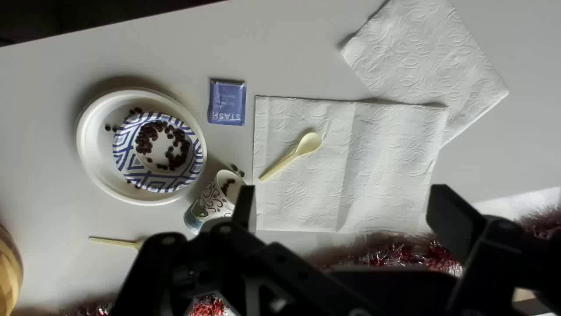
### Would a 400 millimeters gap between the fingers be wide enough for the patterned paper bowl at pixel (156,180)?
1. Yes
2. No
1. Yes

### Which horizontal direction must the patterned paper bowl at pixel (156,180) itself travel to be centred in the picture?
1. right
2. left
1. right

